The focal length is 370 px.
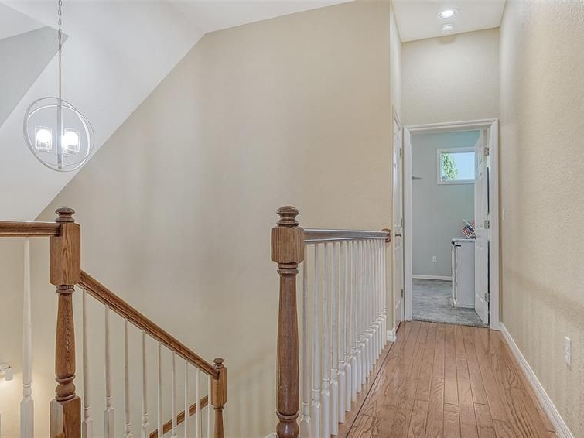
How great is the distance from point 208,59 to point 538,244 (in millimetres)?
3423

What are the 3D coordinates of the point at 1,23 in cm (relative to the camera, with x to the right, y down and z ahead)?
(-236, -159, 301)

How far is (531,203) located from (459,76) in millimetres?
1905

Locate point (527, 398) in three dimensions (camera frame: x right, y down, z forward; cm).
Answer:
(136, 104, 217)

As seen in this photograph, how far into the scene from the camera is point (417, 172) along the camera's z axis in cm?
732

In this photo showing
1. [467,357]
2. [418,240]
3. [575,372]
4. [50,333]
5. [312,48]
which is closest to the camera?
[575,372]

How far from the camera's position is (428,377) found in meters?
2.47

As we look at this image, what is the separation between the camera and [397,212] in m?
3.56

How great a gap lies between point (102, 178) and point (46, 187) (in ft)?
1.92

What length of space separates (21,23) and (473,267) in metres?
5.17

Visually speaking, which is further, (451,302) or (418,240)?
(418,240)

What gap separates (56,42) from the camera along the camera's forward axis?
3116 millimetres

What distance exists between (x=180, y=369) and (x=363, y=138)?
293cm

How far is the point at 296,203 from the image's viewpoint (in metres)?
3.46

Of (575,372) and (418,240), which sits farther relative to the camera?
(418,240)

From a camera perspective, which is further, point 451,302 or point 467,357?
point 451,302

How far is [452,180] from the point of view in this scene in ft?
23.2

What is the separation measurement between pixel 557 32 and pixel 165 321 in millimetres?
3990

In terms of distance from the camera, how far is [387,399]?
214cm

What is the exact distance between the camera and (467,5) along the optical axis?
3250 millimetres

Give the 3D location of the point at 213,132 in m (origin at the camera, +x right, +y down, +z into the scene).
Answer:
(-0.82, -0.89, 3.85)

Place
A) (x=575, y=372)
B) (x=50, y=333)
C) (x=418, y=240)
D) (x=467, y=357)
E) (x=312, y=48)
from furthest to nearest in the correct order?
(x=418, y=240), (x=50, y=333), (x=312, y=48), (x=467, y=357), (x=575, y=372)

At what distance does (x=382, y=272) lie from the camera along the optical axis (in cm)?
279
